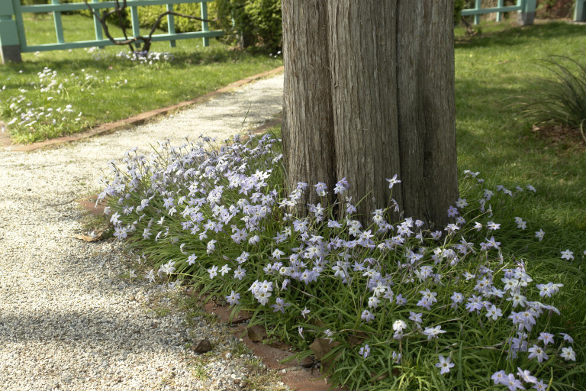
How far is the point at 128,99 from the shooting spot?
23.7 feet

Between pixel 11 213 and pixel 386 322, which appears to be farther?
pixel 11 213

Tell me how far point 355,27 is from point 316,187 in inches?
33.3

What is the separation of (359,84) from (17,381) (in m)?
2.08

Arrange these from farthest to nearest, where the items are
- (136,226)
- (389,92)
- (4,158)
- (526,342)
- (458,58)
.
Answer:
(458,58) → (4,158) → (136,226) → (389,92) → (526,342)

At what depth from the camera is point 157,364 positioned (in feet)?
7.91

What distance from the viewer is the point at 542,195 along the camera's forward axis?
13.3ft

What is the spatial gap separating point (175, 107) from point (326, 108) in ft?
15.1

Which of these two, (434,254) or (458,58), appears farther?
(458,58)

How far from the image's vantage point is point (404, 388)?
2.05 m

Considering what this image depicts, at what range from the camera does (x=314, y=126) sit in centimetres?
291

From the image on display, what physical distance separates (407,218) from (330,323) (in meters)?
0.66

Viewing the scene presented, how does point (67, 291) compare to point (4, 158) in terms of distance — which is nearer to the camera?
point (67, 291)

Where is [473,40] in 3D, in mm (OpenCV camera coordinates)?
(4078, -3509, 12180)

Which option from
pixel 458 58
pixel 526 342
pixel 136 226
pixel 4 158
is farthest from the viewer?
pixel 458 58

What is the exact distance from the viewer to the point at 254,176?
3.11 meters

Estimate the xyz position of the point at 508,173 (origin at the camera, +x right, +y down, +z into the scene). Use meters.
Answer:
(1.77, -0.18, 4.43)

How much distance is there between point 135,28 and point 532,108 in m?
8.53

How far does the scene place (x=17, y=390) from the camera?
226 cm

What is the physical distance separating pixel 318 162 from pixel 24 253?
2055 millimetres

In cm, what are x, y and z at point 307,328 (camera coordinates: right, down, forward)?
(6, 61, 248)

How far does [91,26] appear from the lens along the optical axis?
59.7 ft

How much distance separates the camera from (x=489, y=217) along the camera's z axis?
3.06m
